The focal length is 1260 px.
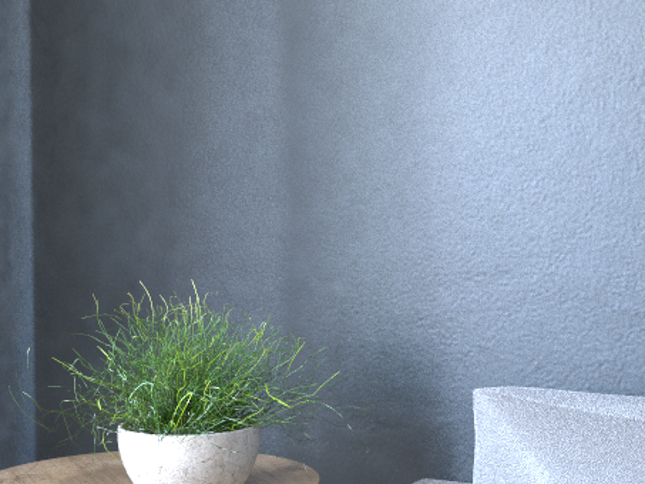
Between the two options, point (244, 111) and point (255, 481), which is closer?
point (255, 481)

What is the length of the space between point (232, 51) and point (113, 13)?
0.33m

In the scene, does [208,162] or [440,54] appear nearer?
[440,54]

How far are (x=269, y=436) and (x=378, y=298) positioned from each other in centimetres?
37

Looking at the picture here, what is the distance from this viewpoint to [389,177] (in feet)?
7.70

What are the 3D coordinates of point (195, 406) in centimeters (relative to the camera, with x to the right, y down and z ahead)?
(-20, 26, 205)

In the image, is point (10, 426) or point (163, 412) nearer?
point (163, 412)

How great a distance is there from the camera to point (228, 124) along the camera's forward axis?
2.54 m

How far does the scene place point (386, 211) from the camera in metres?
2.35

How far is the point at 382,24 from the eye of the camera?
2.35 m

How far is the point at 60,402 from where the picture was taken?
9.19ft

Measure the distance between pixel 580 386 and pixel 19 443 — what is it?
134 centimetres

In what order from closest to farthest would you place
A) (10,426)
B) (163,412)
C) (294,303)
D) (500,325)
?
(163,412) → (500,325) → (294,303) → (10,426)

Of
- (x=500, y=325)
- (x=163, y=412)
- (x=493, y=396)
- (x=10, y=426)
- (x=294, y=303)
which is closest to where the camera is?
(x=493, y=396)

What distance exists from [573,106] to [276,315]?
73cm

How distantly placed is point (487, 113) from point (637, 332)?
47cm

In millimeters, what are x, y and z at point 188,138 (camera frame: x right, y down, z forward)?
(-271, -210, 2596)

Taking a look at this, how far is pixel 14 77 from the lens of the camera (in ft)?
9.35

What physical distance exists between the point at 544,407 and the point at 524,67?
646 mm

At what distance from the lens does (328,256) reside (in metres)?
2.42

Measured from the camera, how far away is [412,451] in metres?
2.33

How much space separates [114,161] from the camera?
2704mm

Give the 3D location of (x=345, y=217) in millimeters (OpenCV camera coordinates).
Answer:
(44, -47, 2401)
